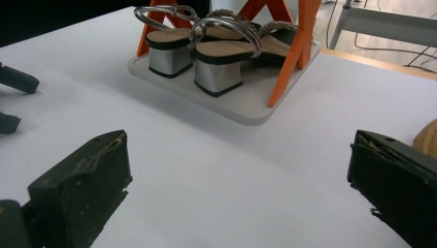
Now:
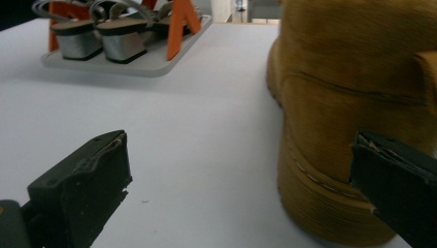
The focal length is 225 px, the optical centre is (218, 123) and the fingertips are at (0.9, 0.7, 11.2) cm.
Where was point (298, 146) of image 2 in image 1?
out of view
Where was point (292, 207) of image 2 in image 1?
out of view
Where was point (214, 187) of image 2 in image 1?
out of view
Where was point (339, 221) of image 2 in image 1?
out of view
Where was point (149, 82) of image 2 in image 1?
[239, 129]
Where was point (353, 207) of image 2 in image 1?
out of view
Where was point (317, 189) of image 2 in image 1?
out of view
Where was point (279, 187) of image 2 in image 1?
out of view
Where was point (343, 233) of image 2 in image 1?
out of view
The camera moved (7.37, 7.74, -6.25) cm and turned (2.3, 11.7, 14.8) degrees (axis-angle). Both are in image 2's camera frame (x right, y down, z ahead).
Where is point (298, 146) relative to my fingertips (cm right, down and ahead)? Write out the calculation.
In image 1: out of view, so can't triangulate
Depth ≈ 13.6 cm
Right of the camera = (x − centre x) × depth / focal length = (298 − 218) × 13.6 / 225 = 4.8 cm
Down from the camera = (y − centre y) × depth / focal length = (146 − 123) × 13.6 / 225 = 1.4 cm
From the fingertips = (right, down, depth) − fingertips = (4.8, 1.4, 13.6) − (0.9, 0.7, 11.2) = (3.9, 0.7, 2.4) cm
Between the fingers? no
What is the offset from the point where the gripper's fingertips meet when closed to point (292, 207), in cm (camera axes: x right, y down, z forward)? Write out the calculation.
In image 1: out of view, so can't triangulate
Depth ≈ 15.5 cm
Right of the camera = (x − centre x) × depth / focal length = (292 − 218) × 15.5 / 225 = 5.1 cm
Down from the camera = (y − centre y) × depth / focal length = (207 − 123) × 15.5 / 225 = 5.8 cm
From the fingertips = (right, down, depth) − fingertips = (5.1, 5.8, 15.5) − (0.9, 0.7, 11.2) = (4.2, 5.1, 4.3) cm
Between the fingers? no
